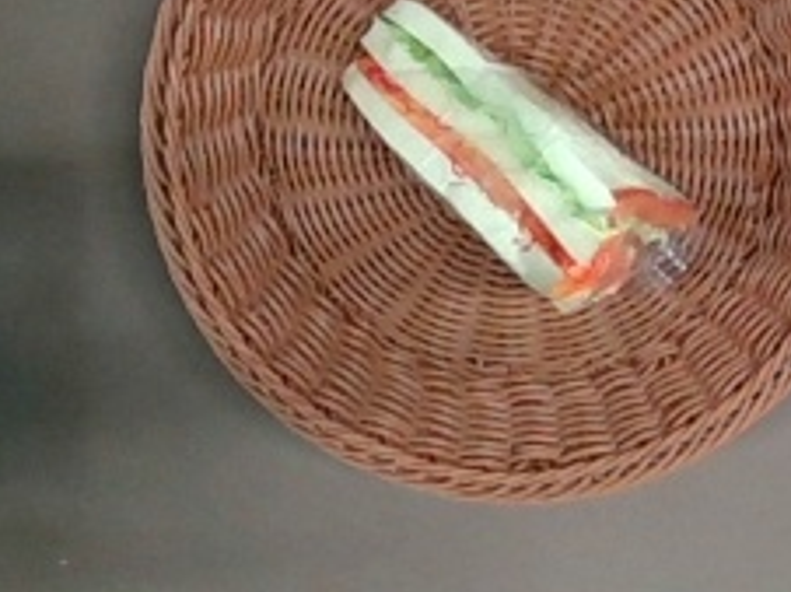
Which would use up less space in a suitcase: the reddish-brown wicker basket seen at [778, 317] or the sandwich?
the sandwich

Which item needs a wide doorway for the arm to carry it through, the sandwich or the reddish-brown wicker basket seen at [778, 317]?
the reddish-brown wicker basket

